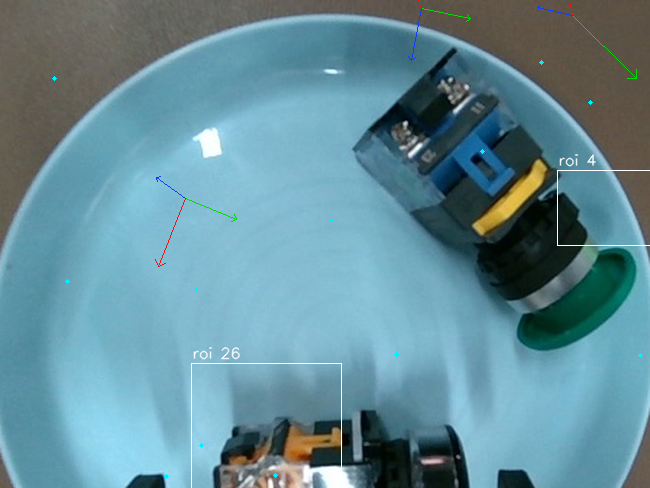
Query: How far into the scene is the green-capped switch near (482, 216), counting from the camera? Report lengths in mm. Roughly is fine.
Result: 136
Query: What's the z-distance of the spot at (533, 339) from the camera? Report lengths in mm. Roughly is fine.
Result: 153
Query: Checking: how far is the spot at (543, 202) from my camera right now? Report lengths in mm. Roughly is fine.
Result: 142
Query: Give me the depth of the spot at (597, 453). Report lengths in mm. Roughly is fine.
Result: 165
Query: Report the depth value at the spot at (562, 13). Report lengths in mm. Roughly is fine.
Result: 171
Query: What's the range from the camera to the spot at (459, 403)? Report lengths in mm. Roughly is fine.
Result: 174
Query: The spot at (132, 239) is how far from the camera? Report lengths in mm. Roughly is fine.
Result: 166
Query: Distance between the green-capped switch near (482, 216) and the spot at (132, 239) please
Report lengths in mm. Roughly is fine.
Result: 99
